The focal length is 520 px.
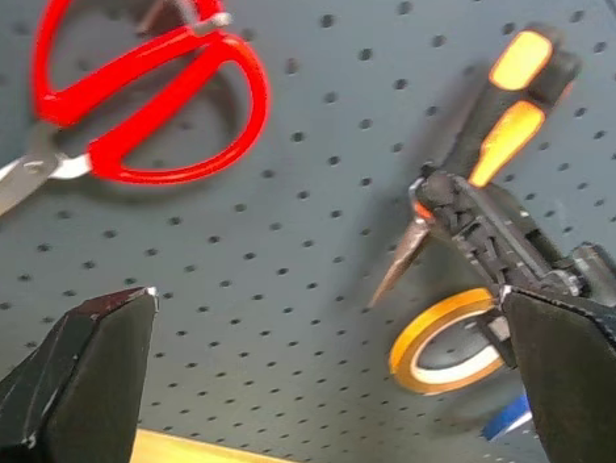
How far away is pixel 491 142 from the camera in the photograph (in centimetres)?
25.1

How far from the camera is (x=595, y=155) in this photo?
299 millimetres

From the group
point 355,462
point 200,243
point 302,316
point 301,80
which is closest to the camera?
point 301,80

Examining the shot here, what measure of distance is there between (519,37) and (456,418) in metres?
0.324

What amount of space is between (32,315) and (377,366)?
0.758 feet

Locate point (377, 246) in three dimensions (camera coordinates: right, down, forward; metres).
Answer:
(0.040, 0.009, 0.303)

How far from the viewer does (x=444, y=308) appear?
338 millimetres

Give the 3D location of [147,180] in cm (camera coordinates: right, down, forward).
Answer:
(-7.0, -2.2, 22.4)

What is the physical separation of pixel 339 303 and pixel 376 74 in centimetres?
14.5

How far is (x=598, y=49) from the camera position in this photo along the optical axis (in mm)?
260

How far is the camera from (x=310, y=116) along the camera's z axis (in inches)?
9.58

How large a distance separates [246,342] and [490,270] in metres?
0.168

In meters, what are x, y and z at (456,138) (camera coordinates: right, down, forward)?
(0.071, -0.044, 0.254)

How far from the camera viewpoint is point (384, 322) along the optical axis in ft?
1.135

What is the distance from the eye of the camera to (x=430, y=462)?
48.2 cm

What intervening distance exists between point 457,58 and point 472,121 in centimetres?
2.9

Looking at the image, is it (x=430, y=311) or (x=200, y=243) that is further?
(x=430, y=311)

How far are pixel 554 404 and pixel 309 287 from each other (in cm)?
22.9

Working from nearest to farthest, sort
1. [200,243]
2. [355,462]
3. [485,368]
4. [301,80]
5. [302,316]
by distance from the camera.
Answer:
[301,80] → [200,243] → [302,316] → [485,368] → [355,462]

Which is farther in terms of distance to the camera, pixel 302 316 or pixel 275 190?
pixel 302 316

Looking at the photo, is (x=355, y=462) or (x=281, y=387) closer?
(x=281, y=387)

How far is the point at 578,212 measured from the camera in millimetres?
324

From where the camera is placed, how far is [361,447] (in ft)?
1.448
